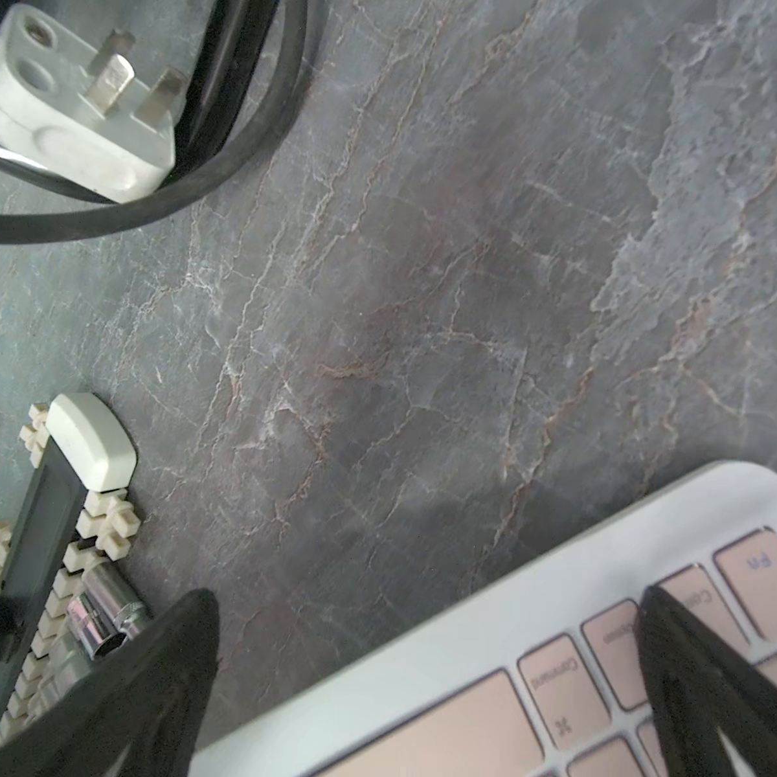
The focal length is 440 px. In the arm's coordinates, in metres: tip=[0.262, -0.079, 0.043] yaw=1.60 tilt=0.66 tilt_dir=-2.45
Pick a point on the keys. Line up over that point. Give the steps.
Keys: at (421, 726)
Going straight down, the gripper lands at: (485, 564)
Gap right in the picture ≈ -0.005 m
Gap up in the picture ≈ -0.025 m
Picture right, in the arm's axes = (cos(yaw), sin(yaw)) = (cos(1.60), sin(1.60)) = (-0.029, 1.000)
Picture up, in the arm's axes = (-sin(yaw), cos(yaw)) = (-1.000, -0.029)
Move = gap right × picture right + gap up × picture up = -0.005 × (-0.029, 1.000) + (-0.025) × (-1.000, -0.029) = (0.025, -0.004) m
New position = tip + move = (0.262, -0.079) + (0.025, -0.004) = (0.287, -0.083) m
Distance to move = √(0.025² + (-0.004)²) = 0.025 m
Already lined up (within 0.02 m)? 0.025 ≥ 0.02, so no
